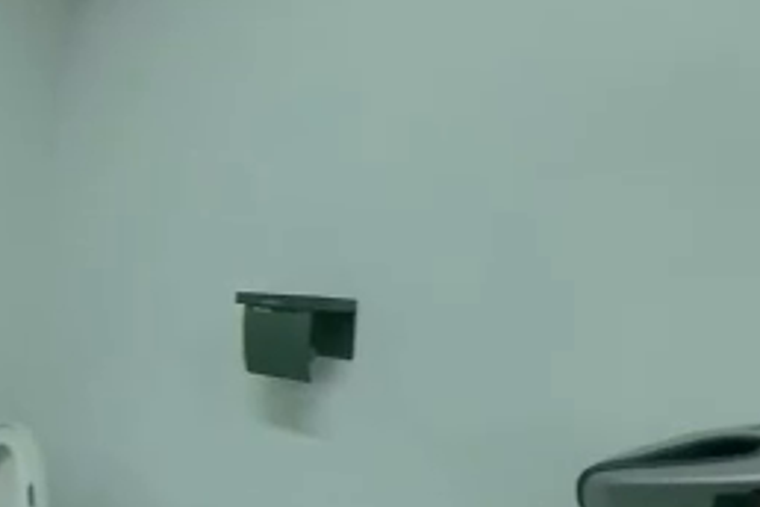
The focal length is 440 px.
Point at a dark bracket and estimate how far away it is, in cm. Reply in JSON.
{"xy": [298, 331], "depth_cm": 65.1}
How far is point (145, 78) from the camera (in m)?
1.034
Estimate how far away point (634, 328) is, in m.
0.528
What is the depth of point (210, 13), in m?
0.936
